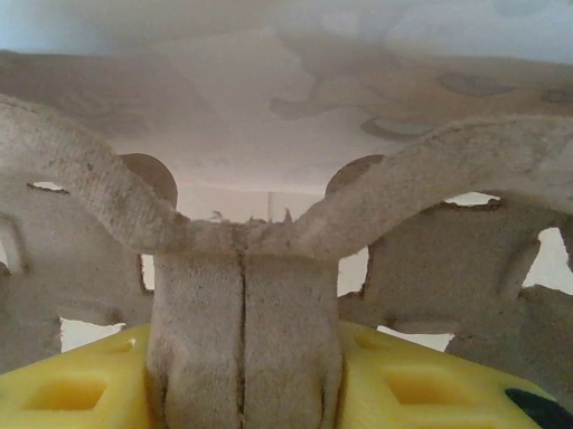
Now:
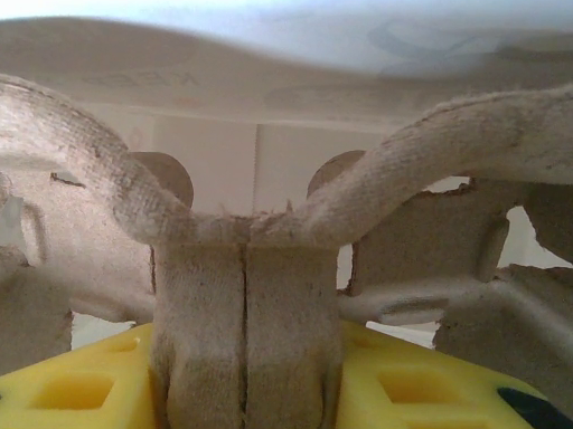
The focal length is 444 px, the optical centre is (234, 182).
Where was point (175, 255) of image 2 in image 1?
moved
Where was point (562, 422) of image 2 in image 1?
on the gripper
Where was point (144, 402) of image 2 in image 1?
on the gripper
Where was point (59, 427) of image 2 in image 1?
on the gripper
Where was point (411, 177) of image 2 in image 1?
moved
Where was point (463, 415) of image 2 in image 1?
on the gripper
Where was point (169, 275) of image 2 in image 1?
moved
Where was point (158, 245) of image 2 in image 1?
moved
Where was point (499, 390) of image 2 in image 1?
on the gripper
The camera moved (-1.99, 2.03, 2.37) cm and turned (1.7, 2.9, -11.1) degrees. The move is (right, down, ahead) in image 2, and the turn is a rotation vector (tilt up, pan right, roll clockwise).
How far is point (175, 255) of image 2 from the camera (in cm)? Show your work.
In image 1: it moved, so can't triangulate
Estimated depth ≈ 7.4 cm
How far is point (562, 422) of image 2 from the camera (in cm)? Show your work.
In image 1: it moves with the camera, so can't triangulate
Estimated depth ≈ 5.5 cm
